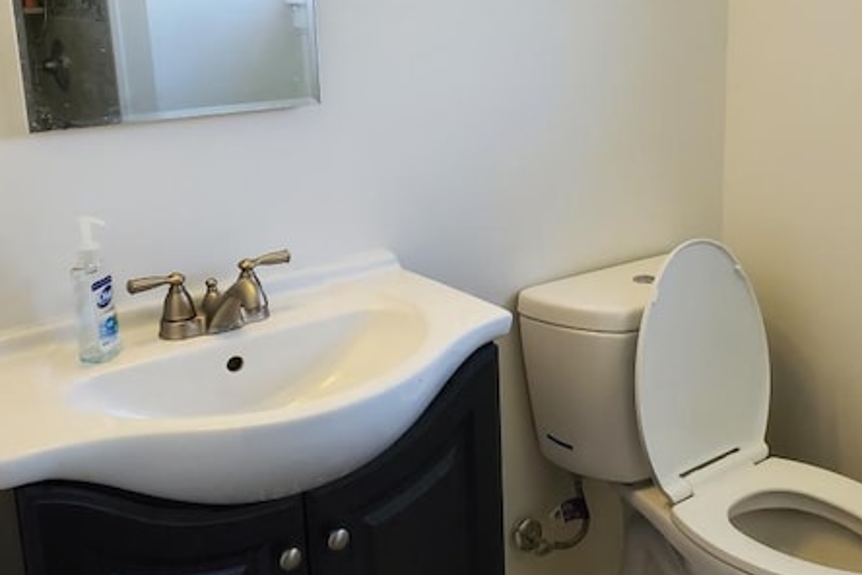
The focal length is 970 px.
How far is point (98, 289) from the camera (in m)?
1.273
